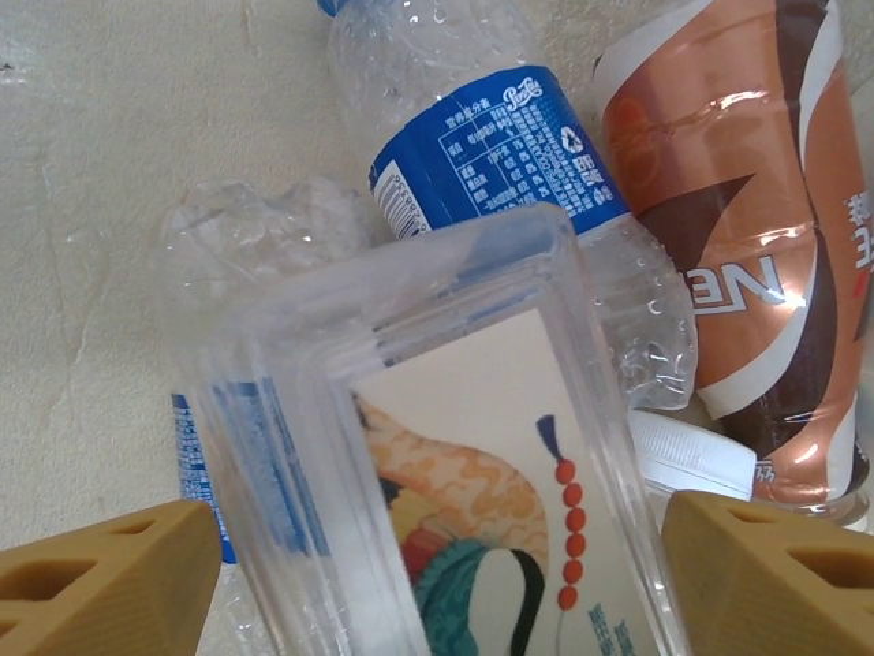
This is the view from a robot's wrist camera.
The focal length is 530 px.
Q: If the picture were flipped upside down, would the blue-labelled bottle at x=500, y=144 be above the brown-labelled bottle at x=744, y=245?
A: No.
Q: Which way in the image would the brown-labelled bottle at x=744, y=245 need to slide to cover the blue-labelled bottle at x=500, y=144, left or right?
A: Left.
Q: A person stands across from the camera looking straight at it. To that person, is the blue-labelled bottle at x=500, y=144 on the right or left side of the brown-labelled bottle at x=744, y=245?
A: Right.
